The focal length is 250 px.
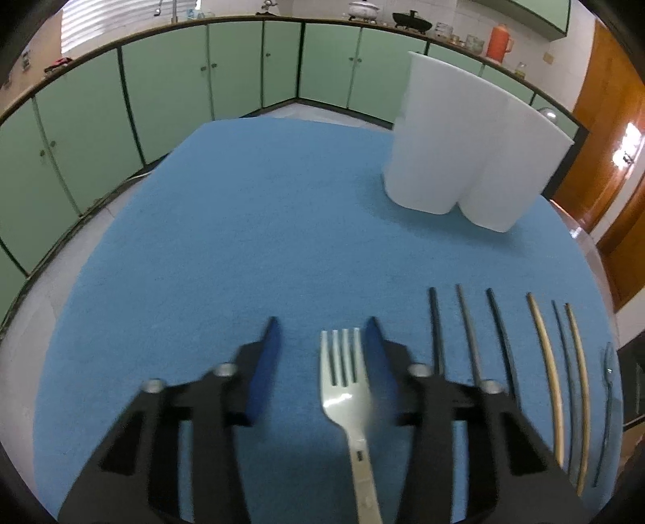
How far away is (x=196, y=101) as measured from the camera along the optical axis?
0.995m

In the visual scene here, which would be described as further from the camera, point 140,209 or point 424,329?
point 140,209

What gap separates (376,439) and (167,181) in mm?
259

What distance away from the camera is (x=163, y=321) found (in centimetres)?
11.8

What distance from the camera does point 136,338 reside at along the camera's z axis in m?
0.109

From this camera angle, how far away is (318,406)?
4.08 inches

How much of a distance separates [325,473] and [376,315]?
0.089 metres

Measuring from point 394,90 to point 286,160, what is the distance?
165.3 centimetres

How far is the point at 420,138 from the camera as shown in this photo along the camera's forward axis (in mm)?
152

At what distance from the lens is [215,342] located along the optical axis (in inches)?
4.59

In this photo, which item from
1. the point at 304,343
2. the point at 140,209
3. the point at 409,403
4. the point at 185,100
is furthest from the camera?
the point at 185,100

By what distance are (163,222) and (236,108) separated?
1.536m

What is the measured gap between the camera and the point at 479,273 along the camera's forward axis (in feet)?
0.542

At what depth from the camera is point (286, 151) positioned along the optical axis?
23.5 cm

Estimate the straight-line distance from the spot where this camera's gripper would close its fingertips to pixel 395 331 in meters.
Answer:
0.040

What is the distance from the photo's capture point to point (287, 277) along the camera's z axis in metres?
0.146

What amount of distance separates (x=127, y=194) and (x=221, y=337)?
1278 millimetres

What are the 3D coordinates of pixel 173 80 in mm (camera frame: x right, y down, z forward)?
(-741, -908, 789)

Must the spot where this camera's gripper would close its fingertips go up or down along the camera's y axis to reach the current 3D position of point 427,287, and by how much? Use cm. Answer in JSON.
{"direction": "up", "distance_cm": 2.0}

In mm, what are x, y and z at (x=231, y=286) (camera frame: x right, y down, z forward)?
(-54, 12, 137)

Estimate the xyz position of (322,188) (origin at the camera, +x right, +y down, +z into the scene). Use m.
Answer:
(-0.001, -0.065, 0.201)

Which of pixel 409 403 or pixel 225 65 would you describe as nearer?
pixel 409 403

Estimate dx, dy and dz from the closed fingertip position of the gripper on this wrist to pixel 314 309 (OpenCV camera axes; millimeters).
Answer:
(-5, -10, 4)

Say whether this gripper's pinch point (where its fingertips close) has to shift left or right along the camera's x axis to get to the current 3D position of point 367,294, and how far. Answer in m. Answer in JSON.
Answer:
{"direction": "right", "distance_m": 0.026}

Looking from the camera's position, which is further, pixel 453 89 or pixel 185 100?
pixel 185 100

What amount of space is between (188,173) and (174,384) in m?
0.190

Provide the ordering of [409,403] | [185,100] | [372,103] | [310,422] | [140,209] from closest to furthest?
[409,403], [310,422], [140,209], [185,100], [372,103]
